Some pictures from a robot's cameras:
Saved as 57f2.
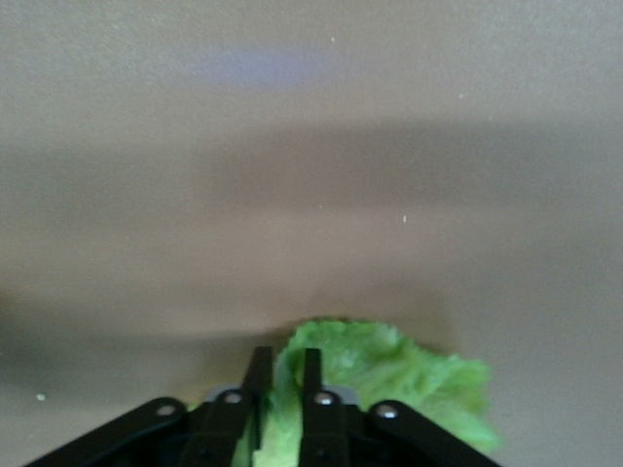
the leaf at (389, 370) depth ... 15.3 centimeters.
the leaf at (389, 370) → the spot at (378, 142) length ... 9.1 centimeters.
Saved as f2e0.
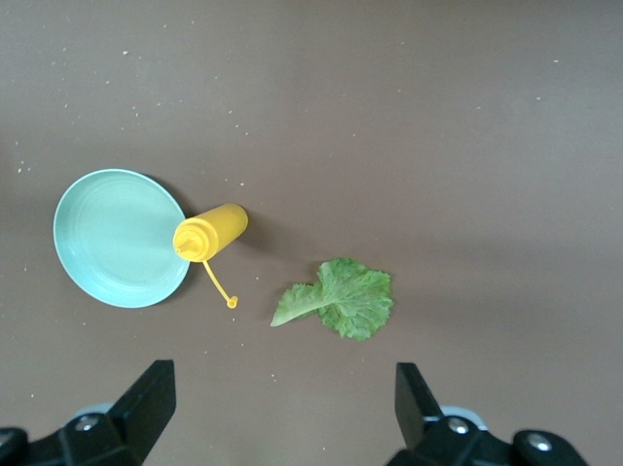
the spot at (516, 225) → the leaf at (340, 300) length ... 25.6 centimeters.
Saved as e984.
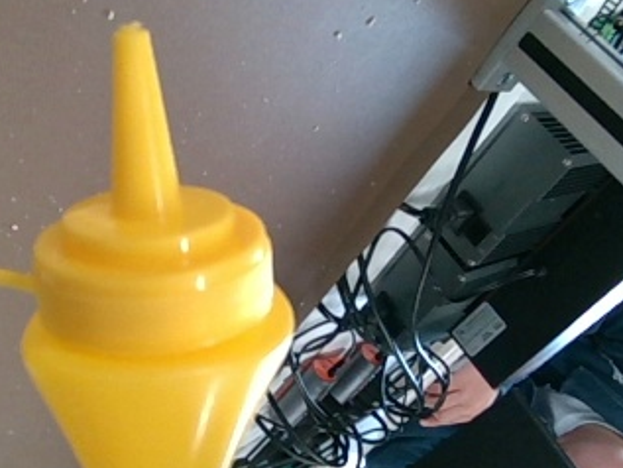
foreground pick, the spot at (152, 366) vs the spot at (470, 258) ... The spot at (152, 366).
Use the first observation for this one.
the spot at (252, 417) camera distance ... 12.2 centimeters.
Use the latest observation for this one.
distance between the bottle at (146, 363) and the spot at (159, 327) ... 0.6 centimeters.
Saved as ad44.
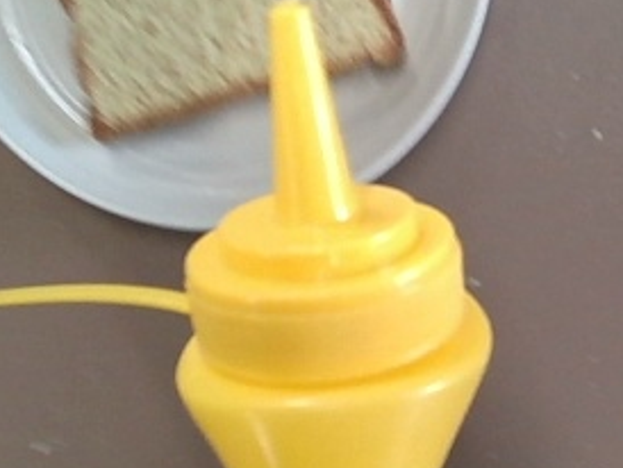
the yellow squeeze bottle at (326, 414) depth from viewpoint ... 11.6 centimeters.
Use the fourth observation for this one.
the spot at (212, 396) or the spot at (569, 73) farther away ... The spot at (569, 73).
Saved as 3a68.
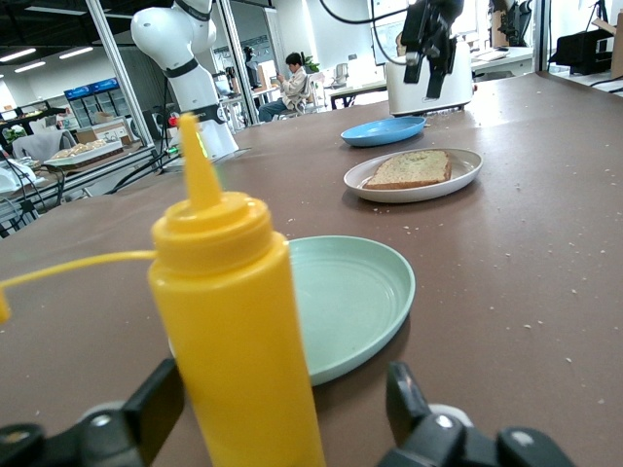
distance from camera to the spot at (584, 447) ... 17.7 centimeters.
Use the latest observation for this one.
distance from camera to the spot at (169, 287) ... 10.3 centimeters.
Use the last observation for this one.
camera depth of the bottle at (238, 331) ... 10.9 centimeters.
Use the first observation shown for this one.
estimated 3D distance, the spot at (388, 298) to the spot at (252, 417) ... 7.2 centimeters.
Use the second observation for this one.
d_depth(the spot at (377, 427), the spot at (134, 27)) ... 10.3 centimeters.
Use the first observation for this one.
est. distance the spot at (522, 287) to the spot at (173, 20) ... 16.8 centimeters.
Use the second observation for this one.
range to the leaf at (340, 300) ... 51.9 centimeters.
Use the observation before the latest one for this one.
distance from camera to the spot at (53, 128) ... 33.2 centimeters.
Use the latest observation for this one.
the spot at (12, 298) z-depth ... 48.4 centimeters.
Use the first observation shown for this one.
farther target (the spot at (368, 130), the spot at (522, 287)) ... The spot at (522, 287).
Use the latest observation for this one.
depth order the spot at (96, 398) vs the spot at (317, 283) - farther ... The spot at (317, 283).
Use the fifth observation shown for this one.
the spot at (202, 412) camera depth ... 12.7 centimeters.
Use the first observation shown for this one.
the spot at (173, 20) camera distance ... 12.1 centimeters.
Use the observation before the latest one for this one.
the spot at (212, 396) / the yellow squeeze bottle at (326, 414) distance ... 1.6 centimeters.
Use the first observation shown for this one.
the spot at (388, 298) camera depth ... 16.0 centimeters.
